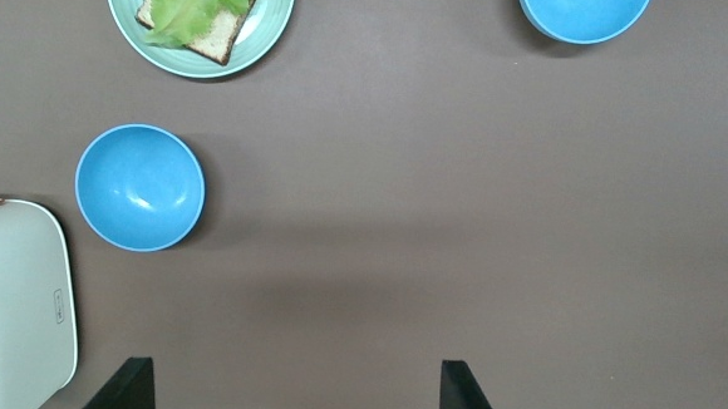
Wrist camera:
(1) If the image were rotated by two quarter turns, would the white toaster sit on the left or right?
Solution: right
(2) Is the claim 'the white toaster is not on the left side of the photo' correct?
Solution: no
